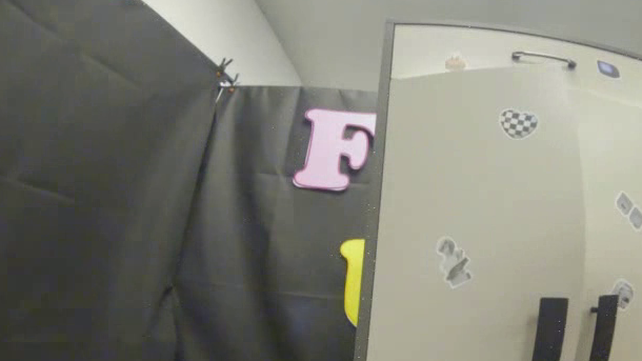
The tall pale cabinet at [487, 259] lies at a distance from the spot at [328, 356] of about 0.73 m.
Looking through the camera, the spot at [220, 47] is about 1.73 m away.
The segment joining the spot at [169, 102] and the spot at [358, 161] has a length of 0.70 m.
